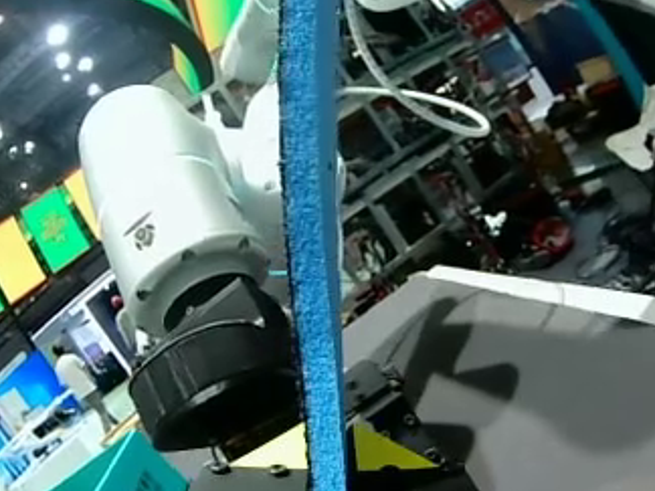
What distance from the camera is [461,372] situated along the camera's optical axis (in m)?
0.484

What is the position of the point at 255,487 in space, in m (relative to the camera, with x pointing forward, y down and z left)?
(0.079, 0.051, 0.016)

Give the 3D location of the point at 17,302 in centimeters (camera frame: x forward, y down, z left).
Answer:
(574.5, 86.3, 520.2)

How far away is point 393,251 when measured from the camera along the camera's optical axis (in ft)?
7.891

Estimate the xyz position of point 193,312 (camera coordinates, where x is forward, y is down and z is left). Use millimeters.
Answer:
(208, 33, 68)

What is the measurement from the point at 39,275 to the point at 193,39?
4.504 metres

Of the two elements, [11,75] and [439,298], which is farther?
[11,75]

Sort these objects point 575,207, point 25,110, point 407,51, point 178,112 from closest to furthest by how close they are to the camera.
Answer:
point 178,112, point 407,51, point 575,207, point 25,110

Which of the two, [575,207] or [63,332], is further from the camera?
[63,332]

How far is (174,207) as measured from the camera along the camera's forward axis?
0.232 meters

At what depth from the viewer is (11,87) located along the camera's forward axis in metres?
4.485

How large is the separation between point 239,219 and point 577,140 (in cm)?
434.4

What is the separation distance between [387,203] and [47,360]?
6312mm

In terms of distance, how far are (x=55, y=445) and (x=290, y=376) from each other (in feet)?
19.233

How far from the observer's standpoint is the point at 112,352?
6.162 m

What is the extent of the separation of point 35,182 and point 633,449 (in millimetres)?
8069

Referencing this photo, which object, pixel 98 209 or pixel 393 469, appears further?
pixel 98 209

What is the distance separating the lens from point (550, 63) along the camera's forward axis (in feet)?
14.033

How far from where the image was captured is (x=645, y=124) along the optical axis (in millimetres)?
1632

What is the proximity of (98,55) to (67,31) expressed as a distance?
873 mm

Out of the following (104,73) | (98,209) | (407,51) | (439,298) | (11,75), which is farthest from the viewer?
(104,73)

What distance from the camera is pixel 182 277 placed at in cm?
22.5

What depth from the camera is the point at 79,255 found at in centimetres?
632.6
